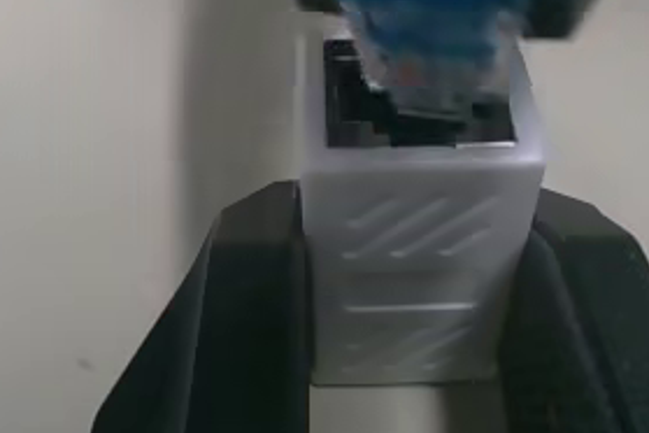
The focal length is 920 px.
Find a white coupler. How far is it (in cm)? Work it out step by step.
Position in the image: (419, 243)
Edge pixels: (301, 205), (531, 219)
Apparent size = sqrt((531 - 301)^2 + (219 - 205)^2) = 230 px
True size: about 2.0 cm
Depth = focal length * true size / apparent size = 920 * 2.0 / 230 = 8.0 cm
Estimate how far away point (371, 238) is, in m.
0.08
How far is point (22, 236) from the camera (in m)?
0.12
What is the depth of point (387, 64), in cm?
6.7
